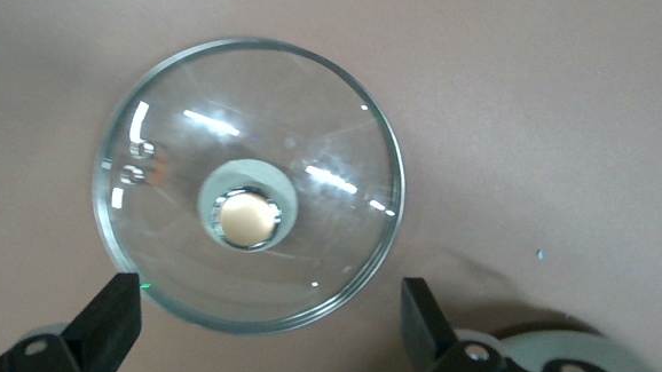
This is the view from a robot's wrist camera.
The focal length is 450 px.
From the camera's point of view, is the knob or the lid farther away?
the lid

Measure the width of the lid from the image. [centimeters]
24.3 cm

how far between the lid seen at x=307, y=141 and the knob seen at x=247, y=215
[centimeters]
8.7 cm

